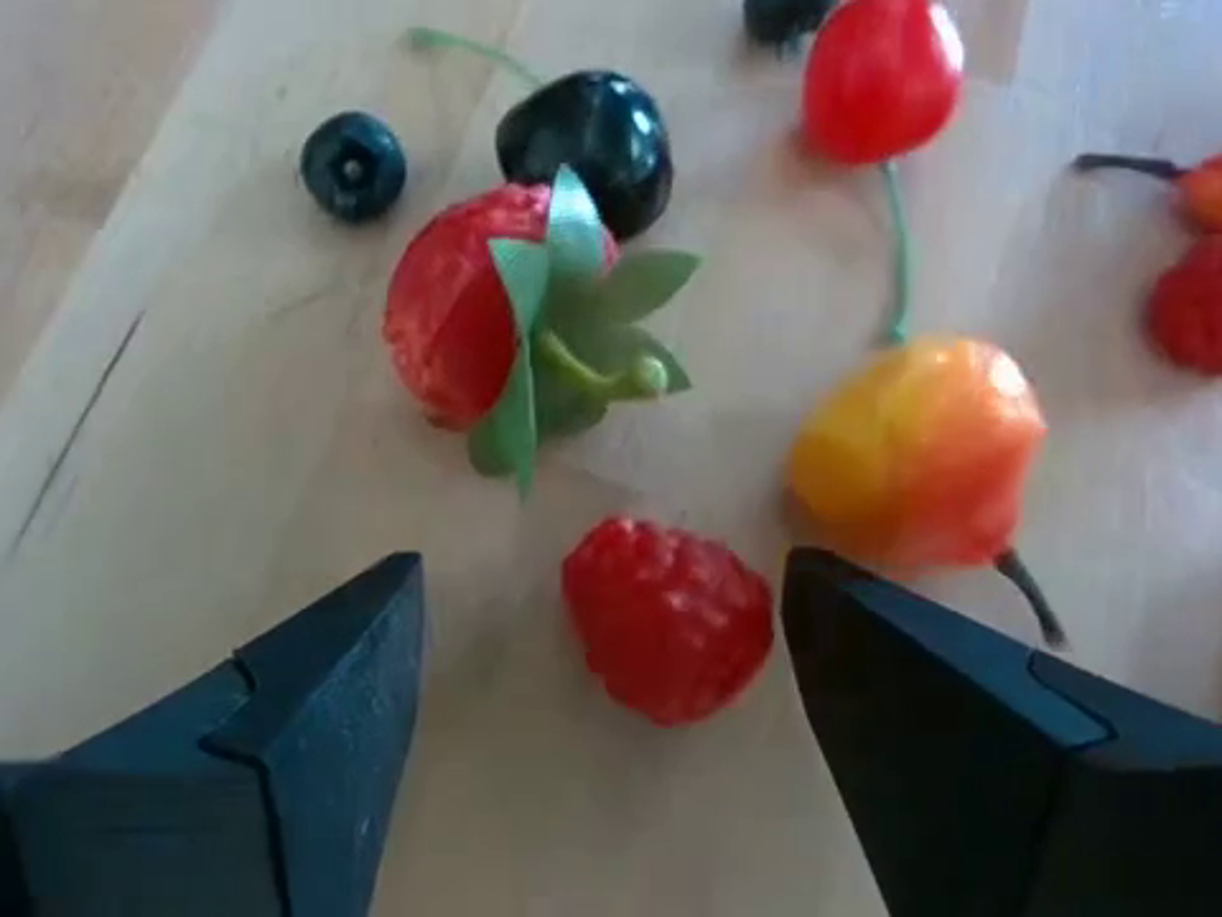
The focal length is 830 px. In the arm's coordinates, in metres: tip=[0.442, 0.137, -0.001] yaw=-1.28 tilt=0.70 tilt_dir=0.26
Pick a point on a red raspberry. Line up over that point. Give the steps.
Red raspberry: pixel (670, 620)
Spot straight below the gripper: (624, 594)
Offset right in the image ≈ 0.004 m
Offset up in the image ≈ -0.004 m
Image right, in the arm's axes = (cos(yaw), sin(yaw)) = (cos(-1.28), sin(-1.28)) = (0.287, -0.958)
Image up, in the arm's axes = (-sin(yaw), cos(yaw)) = (0.958, 0.287)
Move = offset right × image right + offset up × image up = 0.004 × (0.287, -0.958) + (-0.004) × (0.958, 0.287) = (-0.003, -0.005) m
New position = tip + move = (0.442, 0.137) + (-0.003, -0.005) = (0.439, 0.132) m
Distance to move = √((-0.003)² + (-0.005)²) = 0.006 m
Lined up already (within 0.02 m)? 0.006 < 0.02, so yes
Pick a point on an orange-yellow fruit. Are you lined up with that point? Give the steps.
Orange-yellow fruit: pixel (912, 454)
Spot straight below the gripper: (624, 594)
Offset right in the image ≈ 0.031 m
Offset up in the image ≈ 0.014 m
Image right, in the arm's axes = (cos(yaw), sin(yaw)) = (cos(-1.28), sin(-1.28)) = (0.287, -0.958)
Image up, in the arm's axes = (-sin(yaw), cos(yaw)) = (0.958, 0.287)
Move = offset right × image right + offset up × image up = 0.031 × (0.287, -0.958) + 0.014 × (0.958, 0.287) = (0.022, -0.026) m
New position = tip + move = (0.442, 0.137) + (0.022, -0.026) = (0.464, 0.111) m
Distance to move = √(0.022² + (-0.026)²) = 0.034 m
Lined up (within 0.02 m)? 0.034 ≥ 0.02, so no
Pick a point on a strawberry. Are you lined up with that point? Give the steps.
Strawberry: pixel (502, 304)
Spot straight below the gripper: (624, 594)
Offset right in the image ≈ -0.016 m
Offset up in the image ≈ 0.029 m
Image right, in the arm's axes = (cos(yaw), sin(yaw)) = (cos(-1.28), sin(-1.28)) = (0.287, -0.958)
Image up, in the arm's axes = (-sin(yaw), cos(yaw)) = (0.958, 0.287)
Move = offset right × image right + offset up × image up = -0.016 × (0.287, -0.958) + 0.029 × (0.958, 0.287) = (0.023, 0.024) m
New position = tip + move = (0.442, 0.137) + (0.023, 0.024) = (0.465, 0.161) m
Distance to move = √(0.023² + 0.024²) = 0.033 m
Lined up (within 0.02 m)? 0.033 ≥ 0.02, so no
